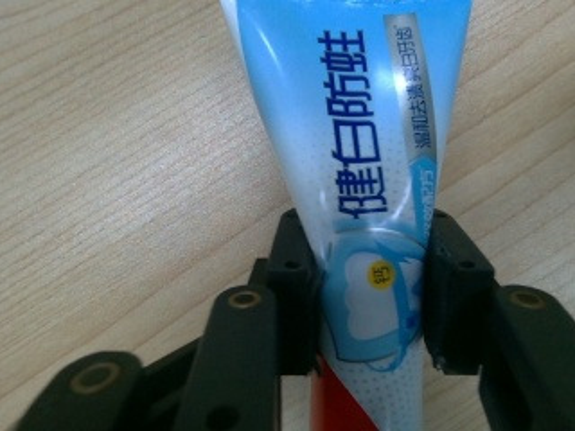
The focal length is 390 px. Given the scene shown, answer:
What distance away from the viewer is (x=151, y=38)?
0.110m

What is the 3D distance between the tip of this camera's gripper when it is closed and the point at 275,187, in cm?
2.8

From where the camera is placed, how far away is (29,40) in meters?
0.114

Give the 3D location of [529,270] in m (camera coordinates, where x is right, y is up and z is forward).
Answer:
(0.071, -0.016, 0.109)

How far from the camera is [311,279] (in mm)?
78

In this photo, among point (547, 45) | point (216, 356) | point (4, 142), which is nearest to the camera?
point (216, 356)

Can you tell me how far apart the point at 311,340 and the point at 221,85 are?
73 millimetres

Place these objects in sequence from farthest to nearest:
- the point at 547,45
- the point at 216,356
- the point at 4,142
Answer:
1. the point at 4,142
2. the point at 547,45
3. the point at 216,356

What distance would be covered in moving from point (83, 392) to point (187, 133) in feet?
0.244

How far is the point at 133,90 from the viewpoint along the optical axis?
0.113m

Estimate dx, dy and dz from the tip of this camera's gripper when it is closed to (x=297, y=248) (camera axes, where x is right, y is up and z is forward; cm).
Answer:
(-1.8, 0.1, -3.1)

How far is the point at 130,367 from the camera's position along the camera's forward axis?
0.199 feet

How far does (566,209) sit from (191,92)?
112 mm

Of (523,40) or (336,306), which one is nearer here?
(336,306)

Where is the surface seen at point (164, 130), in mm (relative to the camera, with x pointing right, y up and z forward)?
(-34, 24, 114)

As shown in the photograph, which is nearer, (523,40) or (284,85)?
(284,85)

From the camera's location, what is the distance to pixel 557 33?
0.323ft

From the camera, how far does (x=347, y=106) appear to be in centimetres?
7.3

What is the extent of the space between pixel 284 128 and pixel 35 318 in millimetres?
105

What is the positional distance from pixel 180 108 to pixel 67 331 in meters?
0.077

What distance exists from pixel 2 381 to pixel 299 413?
3.79 inches

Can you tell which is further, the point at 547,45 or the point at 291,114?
the point at 547,45

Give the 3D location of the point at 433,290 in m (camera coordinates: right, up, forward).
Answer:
(0.030, -0.015, 0.077)

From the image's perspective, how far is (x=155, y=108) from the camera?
113 millimetres

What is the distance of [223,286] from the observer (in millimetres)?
119

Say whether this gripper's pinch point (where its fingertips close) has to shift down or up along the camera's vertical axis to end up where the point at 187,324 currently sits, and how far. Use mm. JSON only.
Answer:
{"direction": "down", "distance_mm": 26}

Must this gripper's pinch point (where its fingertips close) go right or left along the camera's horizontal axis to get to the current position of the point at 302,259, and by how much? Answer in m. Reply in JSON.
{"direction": "left", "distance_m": 0.017}
